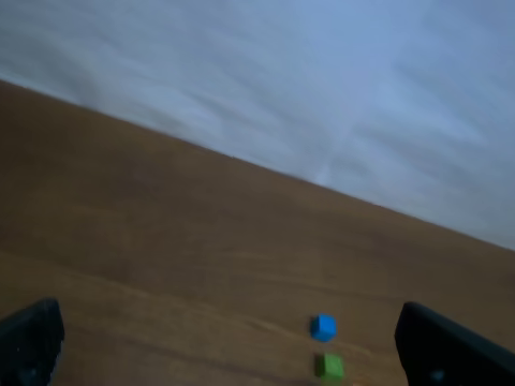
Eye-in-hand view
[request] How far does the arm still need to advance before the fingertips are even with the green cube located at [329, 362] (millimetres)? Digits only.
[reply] 251
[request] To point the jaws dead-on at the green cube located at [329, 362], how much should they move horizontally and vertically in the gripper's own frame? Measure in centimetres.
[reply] right: 12.4 / down: 33.7
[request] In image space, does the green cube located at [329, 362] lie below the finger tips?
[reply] yes
